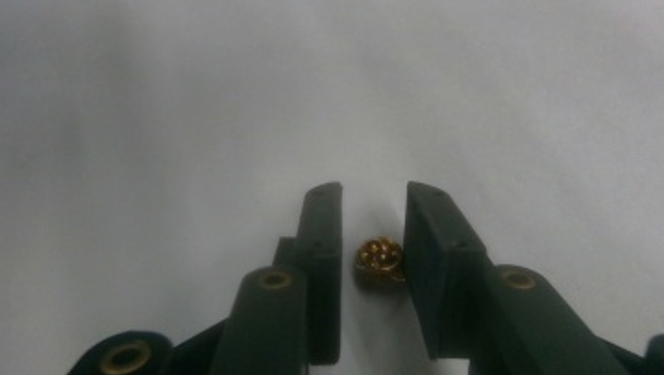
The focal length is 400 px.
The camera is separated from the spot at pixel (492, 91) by 14.5 cm.
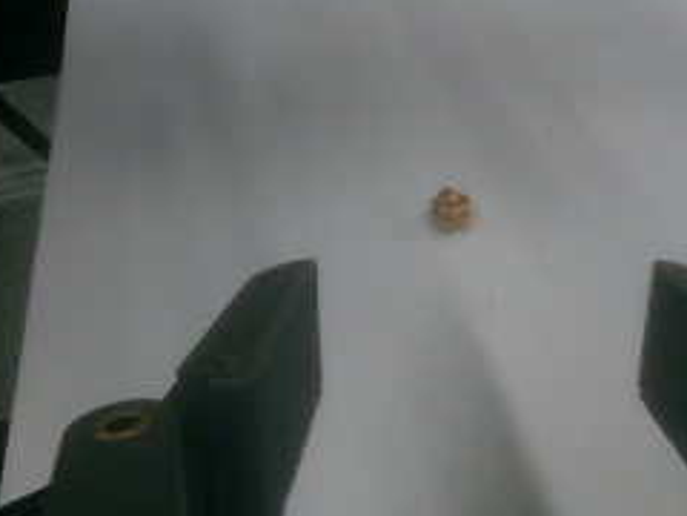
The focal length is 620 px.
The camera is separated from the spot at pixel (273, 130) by 22.9 cm.
